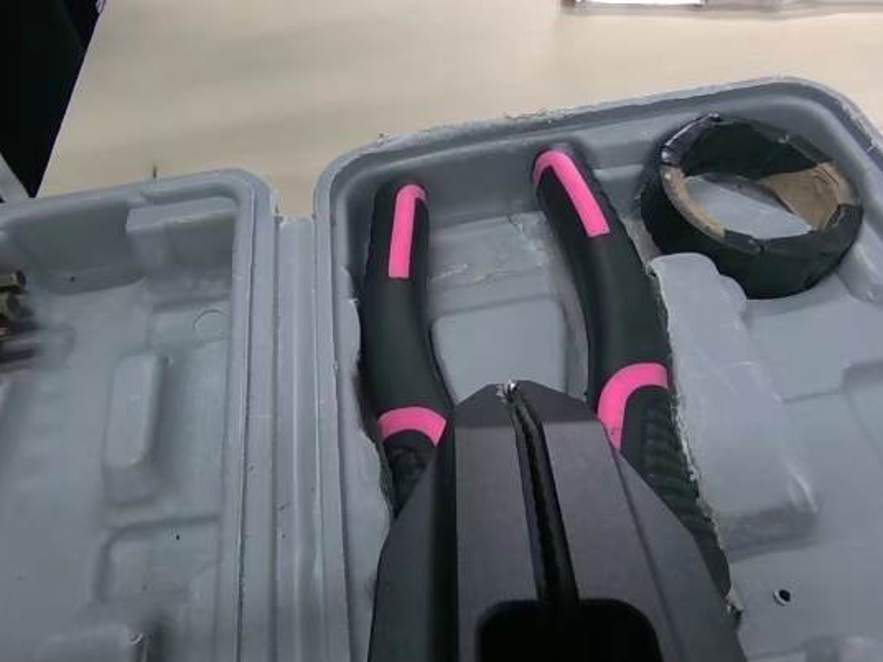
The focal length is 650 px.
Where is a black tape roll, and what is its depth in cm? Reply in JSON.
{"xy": [763, 153], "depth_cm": 14.6}
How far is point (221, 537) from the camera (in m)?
0.10
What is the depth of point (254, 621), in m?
0.09
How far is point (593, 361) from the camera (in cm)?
11.5
